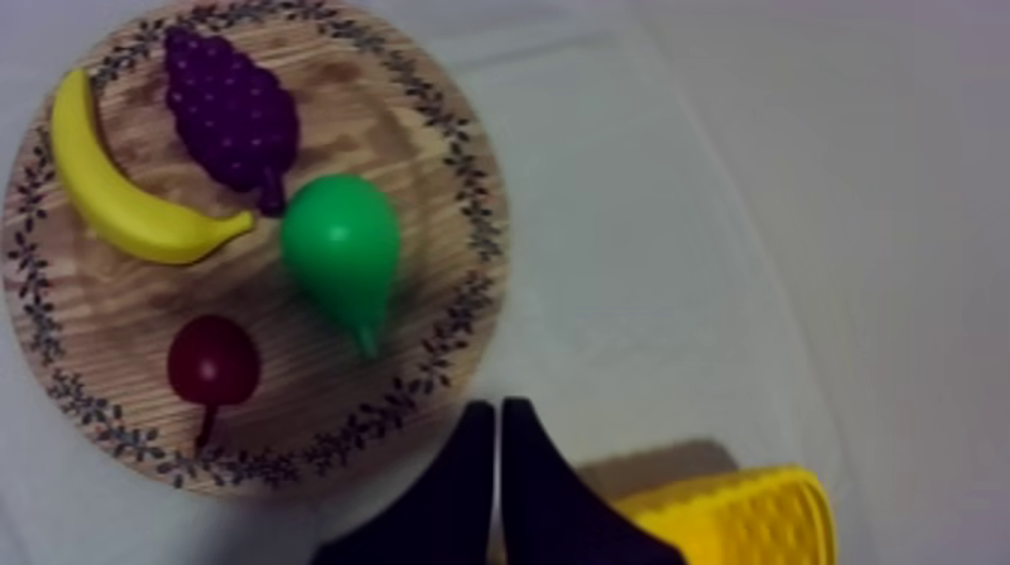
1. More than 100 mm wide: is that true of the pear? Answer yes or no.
No.
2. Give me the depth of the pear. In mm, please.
265 mm.
